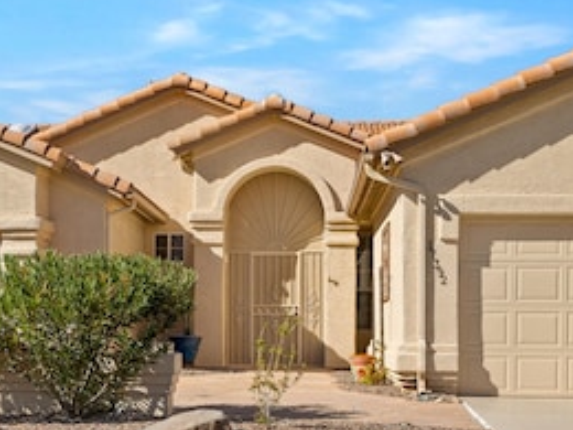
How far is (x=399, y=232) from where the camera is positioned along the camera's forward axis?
14.0m

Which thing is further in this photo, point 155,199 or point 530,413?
point 155,199

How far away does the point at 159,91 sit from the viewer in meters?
21.5

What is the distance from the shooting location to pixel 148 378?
1175 cm

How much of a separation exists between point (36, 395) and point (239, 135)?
884 centimetres

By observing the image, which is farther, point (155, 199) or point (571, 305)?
point (155, 199)

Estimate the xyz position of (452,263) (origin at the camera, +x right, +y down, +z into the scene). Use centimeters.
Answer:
(195, 57, 1370)

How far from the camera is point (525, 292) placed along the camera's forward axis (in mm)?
13794

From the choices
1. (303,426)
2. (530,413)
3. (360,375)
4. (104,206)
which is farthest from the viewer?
(104,206)

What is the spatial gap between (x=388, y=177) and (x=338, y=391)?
112 inches

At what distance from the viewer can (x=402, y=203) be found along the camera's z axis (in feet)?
45.6

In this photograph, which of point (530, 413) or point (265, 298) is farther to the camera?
point (265, 298)

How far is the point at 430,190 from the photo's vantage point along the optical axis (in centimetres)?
1376

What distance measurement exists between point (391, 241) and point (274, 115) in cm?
550

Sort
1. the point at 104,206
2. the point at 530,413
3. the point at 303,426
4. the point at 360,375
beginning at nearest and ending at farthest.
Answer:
the point at 303,426 → the point at 530,413 → the point at 360,375 → the point at 104,206

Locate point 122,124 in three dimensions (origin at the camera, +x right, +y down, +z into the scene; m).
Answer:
(-2.97, -1.65, 21.57)

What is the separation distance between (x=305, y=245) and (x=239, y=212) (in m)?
1.27

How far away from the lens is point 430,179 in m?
13.8

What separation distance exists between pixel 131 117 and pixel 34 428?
459 inches

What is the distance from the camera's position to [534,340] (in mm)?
13762

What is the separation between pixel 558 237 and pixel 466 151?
1.50 metres

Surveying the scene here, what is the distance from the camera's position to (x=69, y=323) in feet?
36.6

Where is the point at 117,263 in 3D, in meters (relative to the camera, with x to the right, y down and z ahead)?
(-1.61, 0.46, 11.52)
